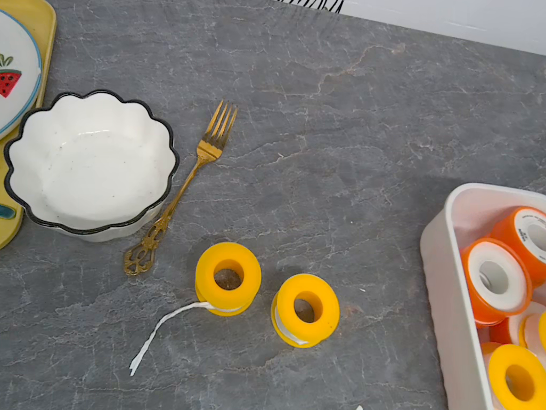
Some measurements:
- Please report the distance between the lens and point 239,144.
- 41.1 centimeters
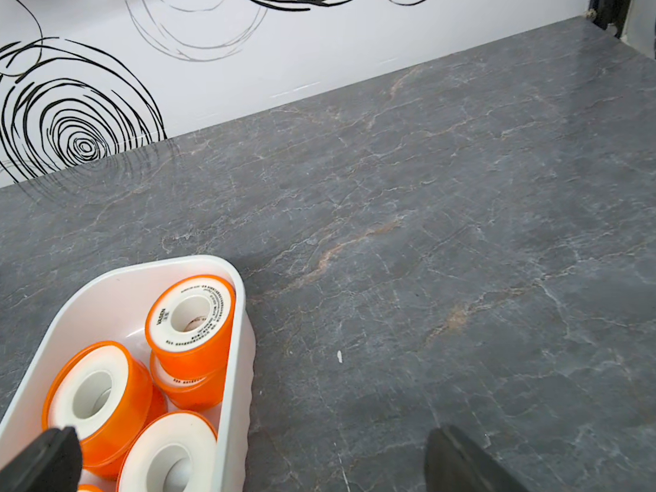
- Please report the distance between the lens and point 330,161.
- 45.4 centimeters
